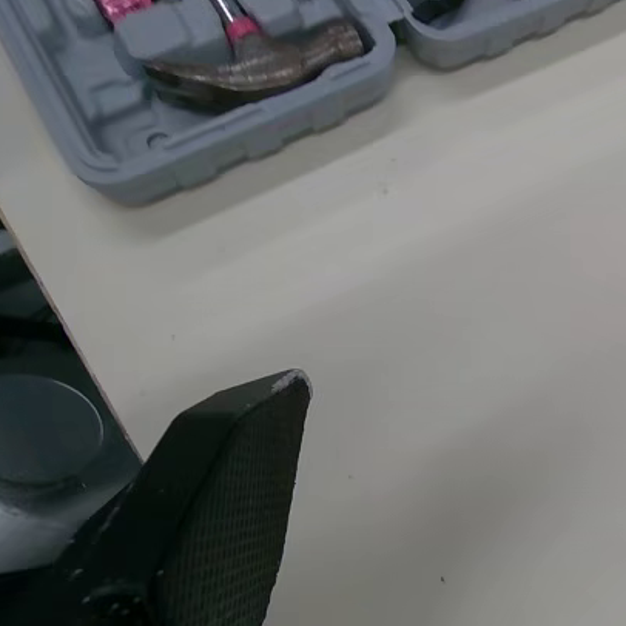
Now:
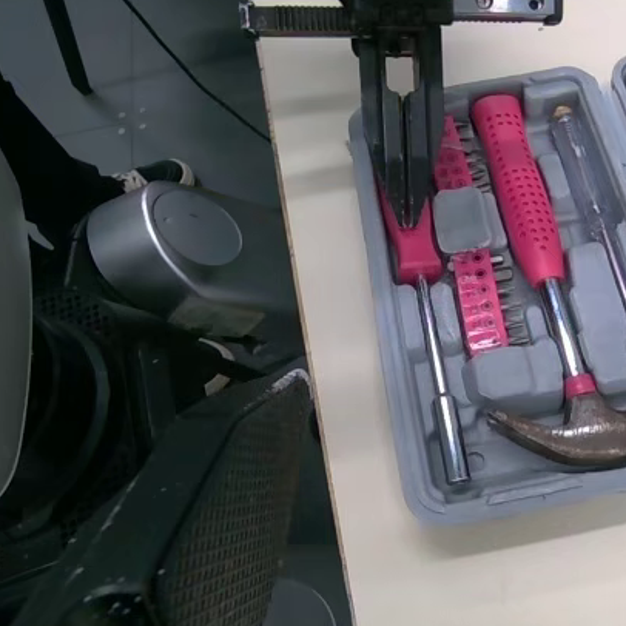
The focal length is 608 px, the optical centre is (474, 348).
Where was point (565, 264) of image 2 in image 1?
out of view
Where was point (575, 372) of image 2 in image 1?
[234, 17]
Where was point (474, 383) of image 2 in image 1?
[123, 48]
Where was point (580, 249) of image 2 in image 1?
out of view
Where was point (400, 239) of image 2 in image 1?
out of view
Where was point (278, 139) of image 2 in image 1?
out of view
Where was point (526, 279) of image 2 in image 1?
out of view
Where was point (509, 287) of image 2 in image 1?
out of view
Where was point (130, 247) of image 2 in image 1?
out of view
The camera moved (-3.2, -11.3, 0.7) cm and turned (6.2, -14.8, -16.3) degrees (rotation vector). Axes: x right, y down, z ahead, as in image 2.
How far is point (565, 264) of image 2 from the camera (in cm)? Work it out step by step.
Match in image 1: out of view, so can't triangulate
Depth ≈ 25.1 cm
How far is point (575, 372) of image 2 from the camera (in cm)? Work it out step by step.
Match in image 1: (234, 17)
Lens distortion: small
Without the rotation = (234, 17) rotated by (-6.2, 14.8, 16.3) degrees = (490, 83)
Shift in y = 83 - 372 = -289 px
Pixels from centre = 83 - 348 = -265 px
Depth = (focal length × move down - pixels from centre × move ahead) / shift = (608 × (-11.3) - (-265) × 0.7) / (-289) = (-6870.4 - (-185.5)) / (-289) = -6684.9 / (-289) = 23.1 cm
